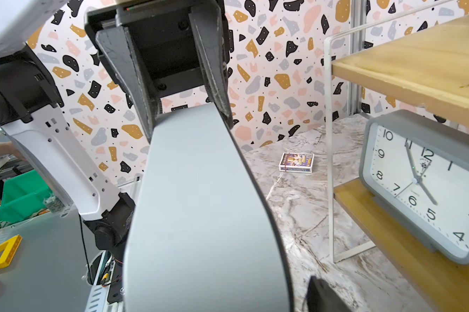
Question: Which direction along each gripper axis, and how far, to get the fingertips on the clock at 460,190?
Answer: right: 203 millimeters, down: 35 millimeters, forward: 121 millimeters

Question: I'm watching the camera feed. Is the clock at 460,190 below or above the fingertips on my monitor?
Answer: above

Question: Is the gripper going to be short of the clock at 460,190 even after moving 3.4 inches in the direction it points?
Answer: yep

